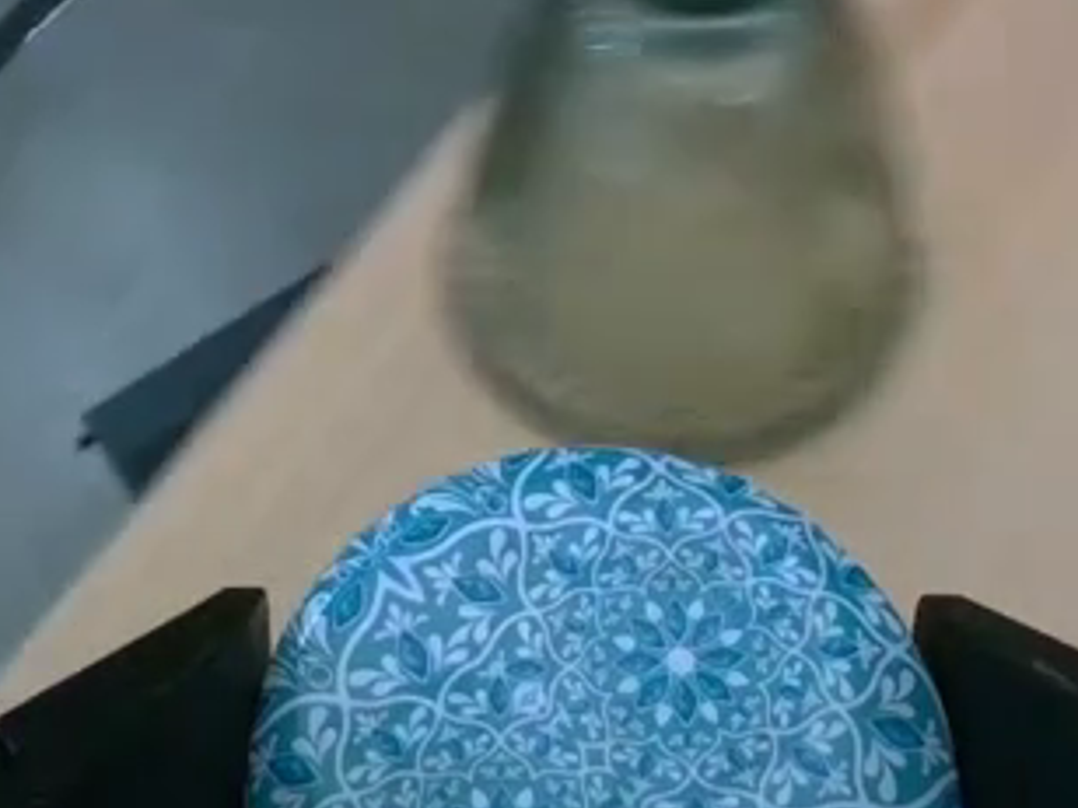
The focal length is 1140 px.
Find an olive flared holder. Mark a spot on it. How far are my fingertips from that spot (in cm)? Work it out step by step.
Where the fingertips would meet: pixel (587, 644), depth ≈ 11.0 cm
Olive flared holder: pixel (684, 190), depth ≈ 13.0 cm
Ahead = object depth - fingertip depth = 13.0 - 11.0 = 2.0 cm
Right of the fingertips ≈ 1.3 cm
Down from the fingertips ≈ -4.8 cm
Straight-line distance = √(ahead² + right² + down²) = √(2.0² + 1.3² + (-4.8)²) = 5.4 cm
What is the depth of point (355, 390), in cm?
16.5
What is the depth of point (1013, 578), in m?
0.14
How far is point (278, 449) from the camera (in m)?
0.16
